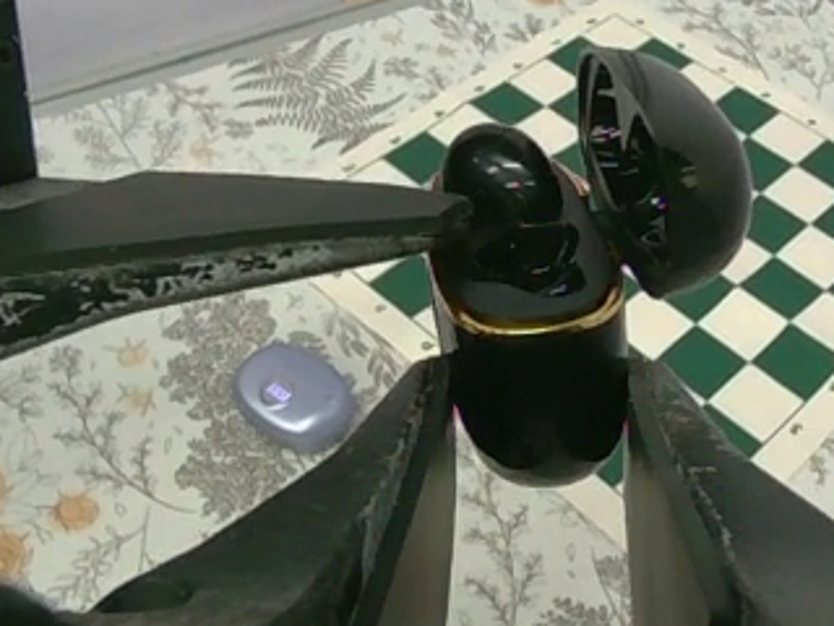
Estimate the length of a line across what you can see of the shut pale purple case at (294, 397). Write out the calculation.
Physical size ~ 4.9 cm
Endpoints: (260, 432), (330, 362)
Size in the image = sqrt((330 - 260)**2 + (432 - 362)**2) = 99 px
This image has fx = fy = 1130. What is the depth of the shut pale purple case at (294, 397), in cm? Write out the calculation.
Depth = focal length * physical size / size in the image = 1130 * 4.9 / 99 = 55.9 cm
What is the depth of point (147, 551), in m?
0.52
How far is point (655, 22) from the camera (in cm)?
81.9
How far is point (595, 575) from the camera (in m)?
0.53
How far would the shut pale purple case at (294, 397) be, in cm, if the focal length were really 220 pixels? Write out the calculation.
Depth = focal length * physical size / size in the image = 220 * 4.9 / 99 = 10.9 cm
